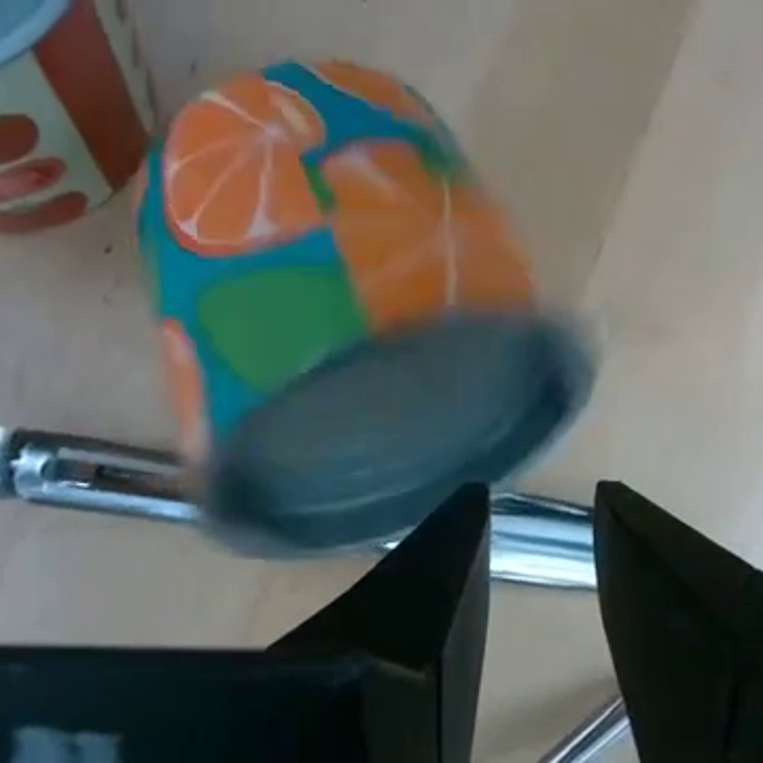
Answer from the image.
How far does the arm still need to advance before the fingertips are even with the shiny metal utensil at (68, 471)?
22 mm
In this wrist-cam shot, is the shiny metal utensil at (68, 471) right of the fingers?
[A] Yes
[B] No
[B]
